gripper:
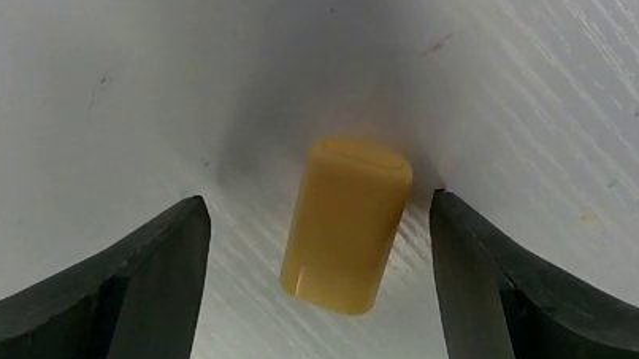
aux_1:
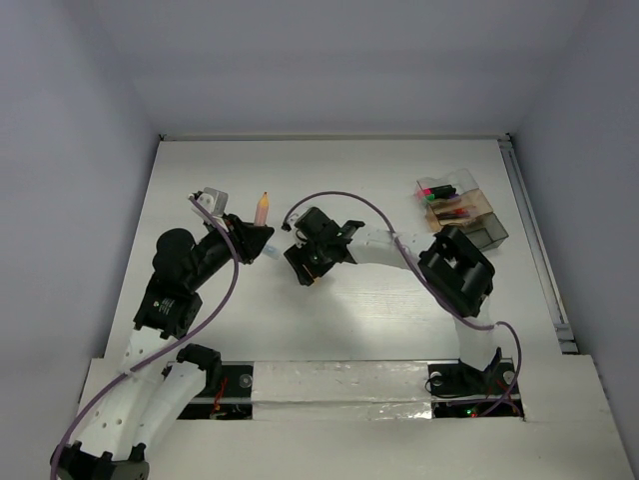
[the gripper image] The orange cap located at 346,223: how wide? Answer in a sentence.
The physical width of the orange cap located at 346,223 comes out to 2.3 centimetres.
